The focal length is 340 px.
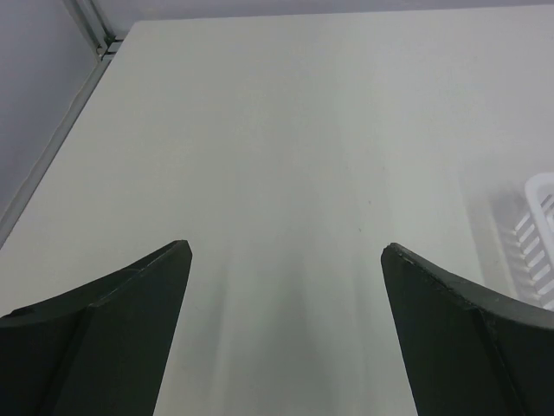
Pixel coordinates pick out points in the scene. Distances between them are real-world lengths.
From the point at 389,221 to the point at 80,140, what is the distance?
316 mm

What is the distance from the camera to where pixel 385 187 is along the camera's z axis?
0.28 meters

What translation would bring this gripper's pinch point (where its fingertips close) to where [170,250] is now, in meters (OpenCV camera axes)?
(-0.044, -0.003, -0.019)

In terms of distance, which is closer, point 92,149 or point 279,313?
point 279,313

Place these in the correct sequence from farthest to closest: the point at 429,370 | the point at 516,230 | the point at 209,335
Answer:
the point at 516,230 > the point at 209,335 > the point at 429,370

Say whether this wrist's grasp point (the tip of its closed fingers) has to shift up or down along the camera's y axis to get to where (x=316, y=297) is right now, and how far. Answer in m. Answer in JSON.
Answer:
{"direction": "down", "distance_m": 0.043}

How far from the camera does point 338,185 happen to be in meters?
0.29

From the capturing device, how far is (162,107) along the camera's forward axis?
1.206 feet

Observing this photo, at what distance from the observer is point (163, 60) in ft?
1.37

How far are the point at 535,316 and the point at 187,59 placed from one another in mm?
436

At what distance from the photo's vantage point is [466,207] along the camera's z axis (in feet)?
0.87

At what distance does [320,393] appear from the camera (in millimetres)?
202

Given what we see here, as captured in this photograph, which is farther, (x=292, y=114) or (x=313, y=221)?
(x=292, y=114)

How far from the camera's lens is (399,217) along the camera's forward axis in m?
0.26

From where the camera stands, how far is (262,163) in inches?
12.16

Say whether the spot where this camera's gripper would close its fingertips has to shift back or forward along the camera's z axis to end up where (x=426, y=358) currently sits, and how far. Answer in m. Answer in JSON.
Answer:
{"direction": "back", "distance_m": 0.046}

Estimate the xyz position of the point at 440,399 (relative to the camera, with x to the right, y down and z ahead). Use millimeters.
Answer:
(44, 53, 93)

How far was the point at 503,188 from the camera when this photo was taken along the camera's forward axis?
271mm

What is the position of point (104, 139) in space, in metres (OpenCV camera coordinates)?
(-0.182, -0.070, 0.345)

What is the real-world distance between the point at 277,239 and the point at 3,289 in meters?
0.22

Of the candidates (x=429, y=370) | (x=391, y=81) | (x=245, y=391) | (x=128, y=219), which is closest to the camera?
(x=429, y=370)

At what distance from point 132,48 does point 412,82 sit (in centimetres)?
35.3

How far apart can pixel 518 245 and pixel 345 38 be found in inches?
11.95

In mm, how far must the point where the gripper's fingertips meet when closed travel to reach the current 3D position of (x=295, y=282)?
99

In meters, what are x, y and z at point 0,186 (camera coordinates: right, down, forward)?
(-0.281, -0.022, 0.334)

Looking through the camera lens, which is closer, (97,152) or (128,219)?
(128,219)

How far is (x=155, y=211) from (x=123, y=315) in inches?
8.19
